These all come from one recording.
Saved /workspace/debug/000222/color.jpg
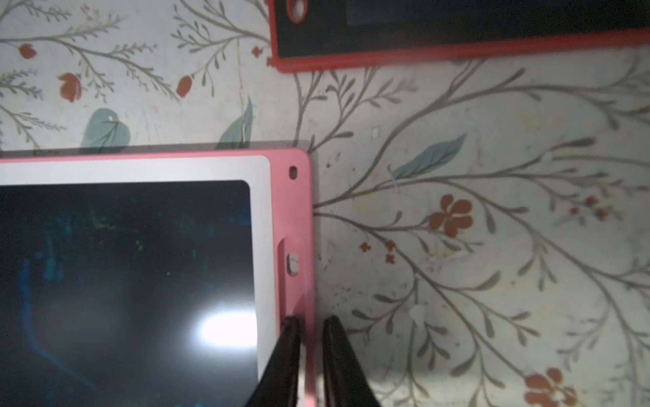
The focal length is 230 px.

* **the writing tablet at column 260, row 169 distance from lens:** 9 cm.
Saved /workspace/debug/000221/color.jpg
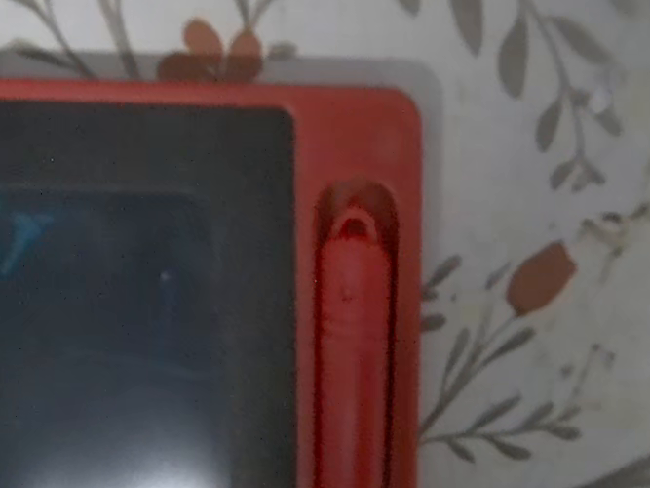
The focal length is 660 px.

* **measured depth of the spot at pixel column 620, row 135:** 8 cm.
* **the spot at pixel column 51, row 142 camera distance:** 9 cm.
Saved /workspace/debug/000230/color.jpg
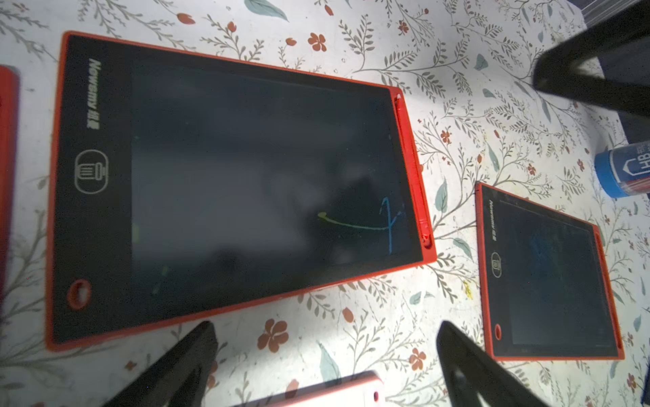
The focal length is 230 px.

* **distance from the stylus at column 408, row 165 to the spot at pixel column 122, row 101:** 19 cm.
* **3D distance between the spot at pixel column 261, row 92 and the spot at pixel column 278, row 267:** 11 cm.
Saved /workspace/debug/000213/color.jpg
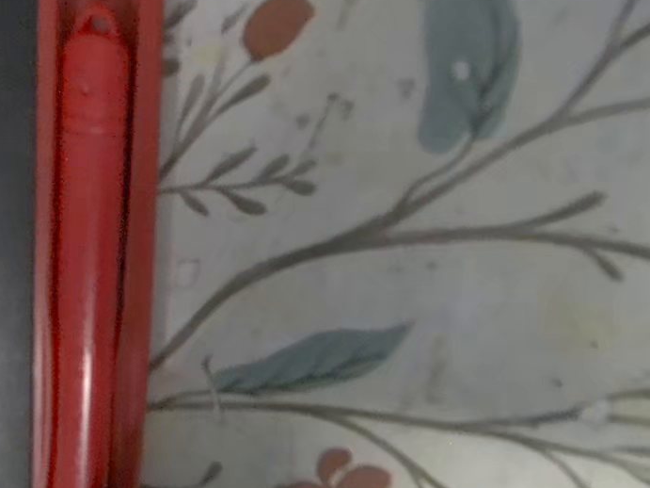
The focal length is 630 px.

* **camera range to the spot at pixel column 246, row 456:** 10 cm.
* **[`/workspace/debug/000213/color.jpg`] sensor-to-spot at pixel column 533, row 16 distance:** 9 cm.
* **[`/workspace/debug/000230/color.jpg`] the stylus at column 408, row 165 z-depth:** 19 cm.
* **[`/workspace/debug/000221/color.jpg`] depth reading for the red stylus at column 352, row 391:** 8 cm.
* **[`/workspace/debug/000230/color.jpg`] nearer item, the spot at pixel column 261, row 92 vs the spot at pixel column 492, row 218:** The spot at pixel column 261, row 92.
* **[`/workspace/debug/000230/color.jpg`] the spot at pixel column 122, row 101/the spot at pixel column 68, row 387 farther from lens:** The spot at pixel column 122, row 101.
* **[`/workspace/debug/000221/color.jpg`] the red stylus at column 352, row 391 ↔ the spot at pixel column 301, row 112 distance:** 3 cm.
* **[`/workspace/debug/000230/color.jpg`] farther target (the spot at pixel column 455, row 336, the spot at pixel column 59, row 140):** The spot at pixel column 59, row 140.
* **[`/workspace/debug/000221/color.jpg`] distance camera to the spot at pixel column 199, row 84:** 8 cm.
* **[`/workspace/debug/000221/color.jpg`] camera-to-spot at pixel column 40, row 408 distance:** 9 cm.
